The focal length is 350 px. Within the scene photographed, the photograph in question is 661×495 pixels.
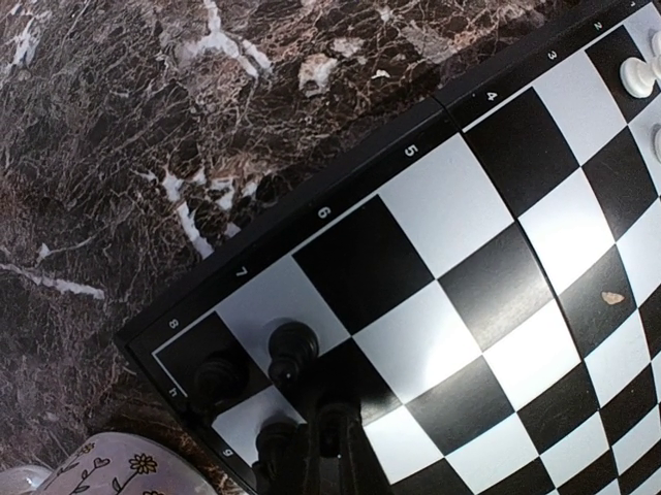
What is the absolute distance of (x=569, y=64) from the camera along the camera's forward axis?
9.0cm

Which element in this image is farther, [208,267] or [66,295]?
[66,295]

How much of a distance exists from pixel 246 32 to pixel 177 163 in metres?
0.056

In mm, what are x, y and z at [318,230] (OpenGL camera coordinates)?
(-1, 6, -105)

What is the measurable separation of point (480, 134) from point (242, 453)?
0.457 ft

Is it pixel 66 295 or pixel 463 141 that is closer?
pixel 463 141

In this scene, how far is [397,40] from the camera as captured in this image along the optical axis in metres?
0.110

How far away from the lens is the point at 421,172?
0.100 metres

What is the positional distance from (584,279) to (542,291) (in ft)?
0.060

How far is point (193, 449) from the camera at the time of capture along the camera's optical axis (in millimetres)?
139

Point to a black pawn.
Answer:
(292, 345)

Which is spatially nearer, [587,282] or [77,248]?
[587,282]

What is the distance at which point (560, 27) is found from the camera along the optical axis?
0.292 feet

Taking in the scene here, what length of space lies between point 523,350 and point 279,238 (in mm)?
90

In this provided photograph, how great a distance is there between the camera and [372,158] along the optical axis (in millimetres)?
101

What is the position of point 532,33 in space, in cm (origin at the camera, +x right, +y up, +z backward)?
(7.3, 7.5, -9.2)

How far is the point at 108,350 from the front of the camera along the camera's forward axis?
0.442 feet

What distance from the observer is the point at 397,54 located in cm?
11.1
